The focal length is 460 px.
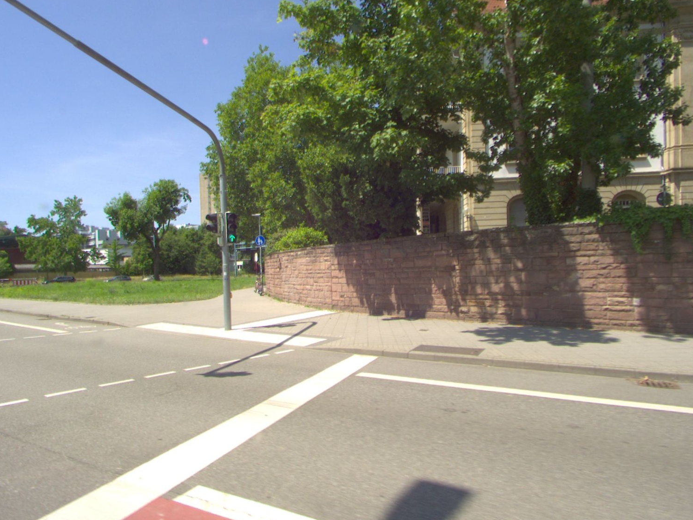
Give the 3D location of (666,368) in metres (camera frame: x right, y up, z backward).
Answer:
(4.81, -1.58, -7.06)

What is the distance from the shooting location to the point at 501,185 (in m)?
27.8

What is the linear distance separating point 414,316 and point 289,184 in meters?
20.3

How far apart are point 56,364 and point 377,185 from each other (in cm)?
988

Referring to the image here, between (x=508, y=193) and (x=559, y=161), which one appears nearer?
(x=559, y=161)

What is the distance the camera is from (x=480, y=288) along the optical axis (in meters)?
12.1

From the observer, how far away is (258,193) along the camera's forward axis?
119 feet

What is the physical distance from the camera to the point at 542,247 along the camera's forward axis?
36.5ft

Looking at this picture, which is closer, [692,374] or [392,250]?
[692,374]

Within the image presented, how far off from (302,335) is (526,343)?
5110 mm

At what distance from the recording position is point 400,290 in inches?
550

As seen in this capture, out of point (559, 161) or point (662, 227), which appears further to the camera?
point (559, 161)

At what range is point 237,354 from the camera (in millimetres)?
8948

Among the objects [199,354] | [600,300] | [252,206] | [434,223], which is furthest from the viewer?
[434,223]

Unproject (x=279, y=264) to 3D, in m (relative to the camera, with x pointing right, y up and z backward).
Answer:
(-3.17, -0.21, -21.21)

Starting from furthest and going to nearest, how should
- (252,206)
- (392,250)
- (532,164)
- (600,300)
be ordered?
(252,206), (392,250), (532,164), (600,300)

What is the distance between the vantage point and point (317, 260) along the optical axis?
1772 centimetres

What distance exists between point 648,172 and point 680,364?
979 inches

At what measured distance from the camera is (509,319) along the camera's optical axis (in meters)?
11.6

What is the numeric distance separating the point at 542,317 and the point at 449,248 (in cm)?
293

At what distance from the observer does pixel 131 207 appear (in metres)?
48.7

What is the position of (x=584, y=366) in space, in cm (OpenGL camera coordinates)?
(370, -160, -725)

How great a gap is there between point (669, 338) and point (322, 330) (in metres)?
7.52
